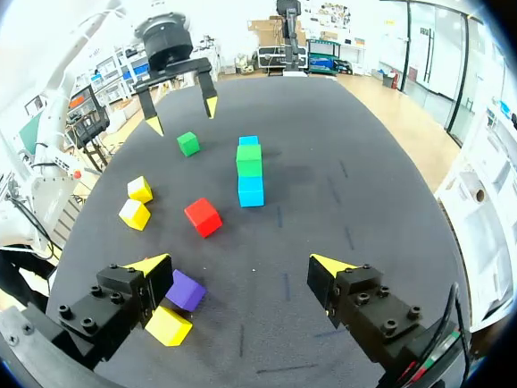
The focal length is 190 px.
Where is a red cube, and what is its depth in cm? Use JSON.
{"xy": [202, 215], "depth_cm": 21.0}
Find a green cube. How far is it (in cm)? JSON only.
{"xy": [250, 164], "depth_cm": 22.2}
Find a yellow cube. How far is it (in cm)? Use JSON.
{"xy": [135, 215], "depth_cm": 22.0}
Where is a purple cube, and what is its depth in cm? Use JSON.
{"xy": [186, 293], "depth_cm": 15.0}
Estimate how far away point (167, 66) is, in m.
0.23
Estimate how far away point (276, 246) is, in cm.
20.6
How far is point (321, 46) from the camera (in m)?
2.83
